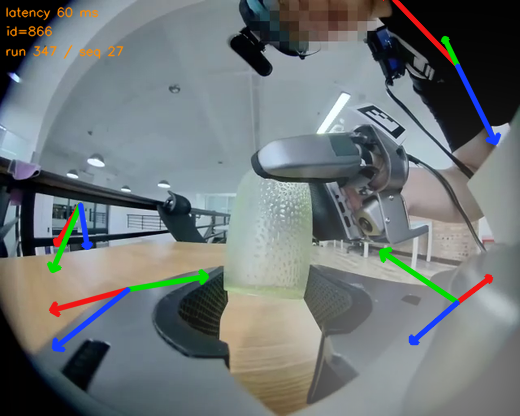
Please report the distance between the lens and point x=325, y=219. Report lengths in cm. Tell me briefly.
Around 14.6 cm.
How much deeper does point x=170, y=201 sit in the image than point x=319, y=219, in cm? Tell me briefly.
That's about 60.5 cm.
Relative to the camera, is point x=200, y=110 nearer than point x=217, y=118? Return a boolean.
true
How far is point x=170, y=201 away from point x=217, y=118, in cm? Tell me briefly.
About 294.7 cm.
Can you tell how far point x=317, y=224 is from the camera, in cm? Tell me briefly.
Roughly 15.0 cm.
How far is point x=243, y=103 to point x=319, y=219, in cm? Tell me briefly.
Close to 321.3 cm.
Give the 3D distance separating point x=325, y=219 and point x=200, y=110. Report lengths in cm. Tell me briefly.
About 350.5 cm apart.
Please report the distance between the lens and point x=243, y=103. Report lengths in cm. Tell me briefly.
It's about 228.3 cm away.
